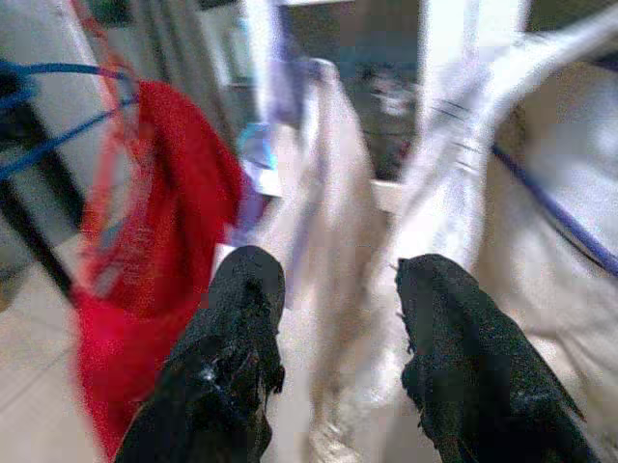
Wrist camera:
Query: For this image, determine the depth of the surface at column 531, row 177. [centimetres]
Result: approximately 20.8 centimetres
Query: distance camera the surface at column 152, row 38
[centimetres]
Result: approximately 111.4 centimetres
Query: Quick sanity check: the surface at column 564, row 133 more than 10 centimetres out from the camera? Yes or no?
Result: yes
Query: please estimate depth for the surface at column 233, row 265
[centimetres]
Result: approximately 8.3 centimetres
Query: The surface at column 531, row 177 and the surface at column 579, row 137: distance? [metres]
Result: approximately 0.032 metres
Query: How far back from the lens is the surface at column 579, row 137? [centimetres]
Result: approximately 18.1 centimetres
